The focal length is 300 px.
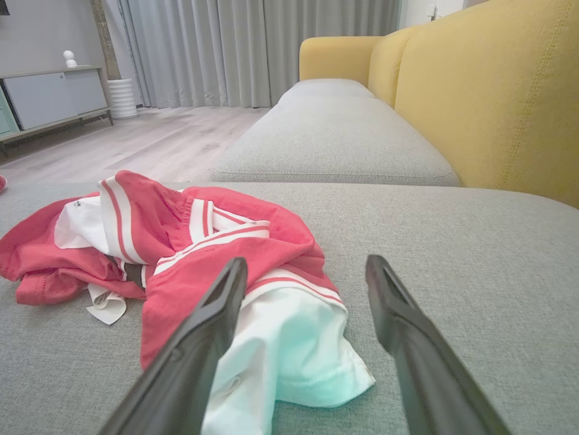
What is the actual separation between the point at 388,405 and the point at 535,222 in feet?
1.018

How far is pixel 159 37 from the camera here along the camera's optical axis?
3505mm

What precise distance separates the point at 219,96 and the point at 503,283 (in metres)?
3.924

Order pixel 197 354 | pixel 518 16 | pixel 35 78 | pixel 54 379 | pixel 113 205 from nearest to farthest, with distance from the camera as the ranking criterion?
pixel 197 354
pixel 54 379
pixel 113 205
pixel 518 16
pixel 35 78

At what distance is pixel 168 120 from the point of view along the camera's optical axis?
3038 millimetres

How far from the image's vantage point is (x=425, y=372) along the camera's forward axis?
0.205 ft

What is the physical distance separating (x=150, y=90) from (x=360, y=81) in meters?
2.582

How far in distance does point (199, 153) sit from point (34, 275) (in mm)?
1857

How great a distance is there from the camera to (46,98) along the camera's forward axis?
7.149ft

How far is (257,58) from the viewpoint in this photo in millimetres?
3464

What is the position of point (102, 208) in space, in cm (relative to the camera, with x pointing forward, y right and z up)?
(23.3, -14.3, 0.6)

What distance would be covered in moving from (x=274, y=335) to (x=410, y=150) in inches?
25.59

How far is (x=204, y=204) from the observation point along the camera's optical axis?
0.260 metres

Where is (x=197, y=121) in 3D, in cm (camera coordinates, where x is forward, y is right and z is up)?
(296.2, -87.8, 91.8)

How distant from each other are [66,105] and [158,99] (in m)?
1.576

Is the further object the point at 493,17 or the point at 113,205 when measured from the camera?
the point at 493,17

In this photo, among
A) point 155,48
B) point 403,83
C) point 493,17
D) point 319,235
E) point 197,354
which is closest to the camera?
point 197,354

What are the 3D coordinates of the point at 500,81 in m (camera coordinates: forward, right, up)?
(0.555, 0.398, 0.258)

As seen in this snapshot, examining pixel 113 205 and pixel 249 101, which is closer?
pixel 113 205

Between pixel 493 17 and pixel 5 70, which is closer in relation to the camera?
pixel 493 17

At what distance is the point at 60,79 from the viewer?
90.12 inches

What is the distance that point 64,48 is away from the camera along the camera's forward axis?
274.1cm

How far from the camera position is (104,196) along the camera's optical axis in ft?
0.762
